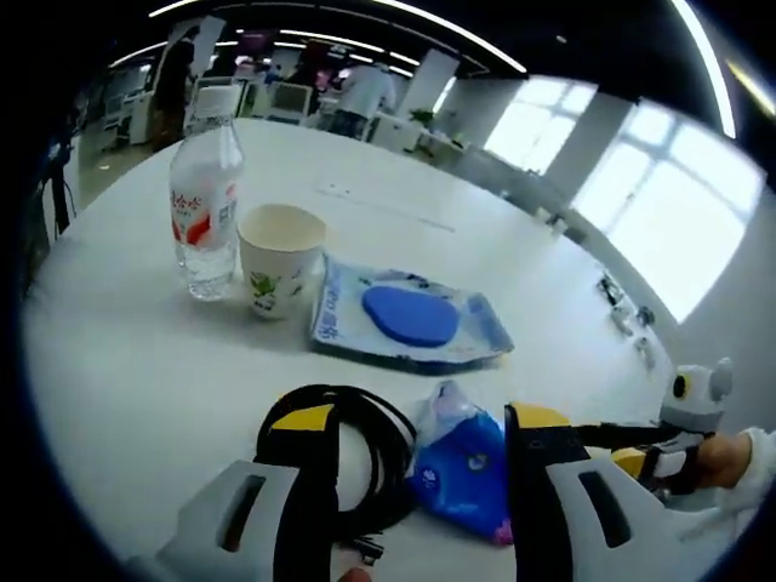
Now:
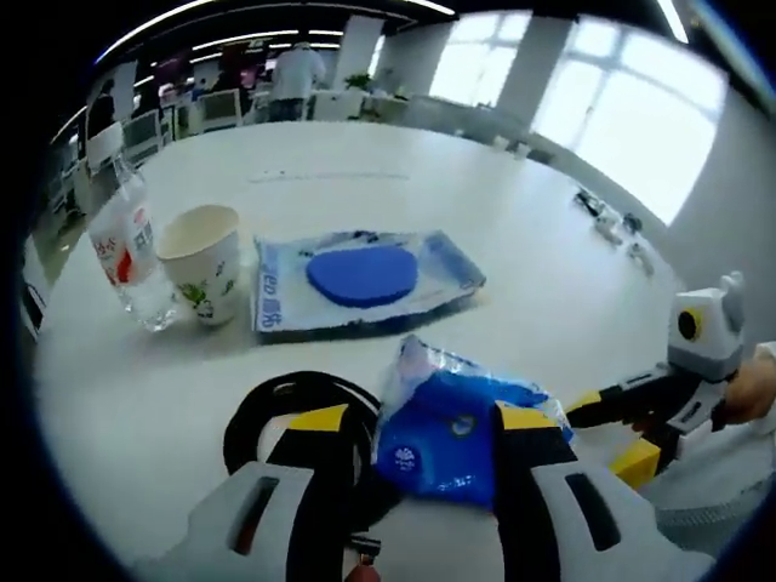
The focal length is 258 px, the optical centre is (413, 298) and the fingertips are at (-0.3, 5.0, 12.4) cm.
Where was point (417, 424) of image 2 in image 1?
[442, 454]
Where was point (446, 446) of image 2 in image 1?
[462, 475]
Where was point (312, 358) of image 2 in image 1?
[358, 377]
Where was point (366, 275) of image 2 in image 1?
[414, 317]
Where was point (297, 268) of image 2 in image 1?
[356, 292]
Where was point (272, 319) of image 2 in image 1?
[328, 332]
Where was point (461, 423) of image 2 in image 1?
[476, 460]
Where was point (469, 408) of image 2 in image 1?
[486, 448]
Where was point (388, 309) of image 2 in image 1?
[430, 353]
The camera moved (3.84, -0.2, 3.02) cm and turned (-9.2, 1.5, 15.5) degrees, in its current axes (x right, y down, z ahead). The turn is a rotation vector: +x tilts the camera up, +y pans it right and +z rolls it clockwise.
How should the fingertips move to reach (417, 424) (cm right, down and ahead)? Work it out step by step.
In image 1: (442, 454)
Lens distortion: too large to triangulate
Depth ~ 12.6 cm
Right of the camera ~ 0.2 cm
Down from the camera ~ 6.7 cm
Offset = (right, down, depth) - fingertips = (0.2, 6.7, 12.6) - (-0.3, 5.0, 12.4) = (0.5, 1.7, 0.2) cm
Between the fingers? maybe
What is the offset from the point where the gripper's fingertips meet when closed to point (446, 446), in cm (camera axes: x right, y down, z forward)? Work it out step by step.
In image 1: (462, 475)
Lens distortion: too large to triangulate
Depth ~ 13.2 cm
Right of the camera ~ 2.0 cm
Down from the camera ~ 8.7 cm
Offset = (right, down, depth) - fingertips = (2.0, 8.7, 13.2) - (-0.3, 5.0, 12.4) = (2.3, 3.7, 0.8) cm
Between the fingers? no
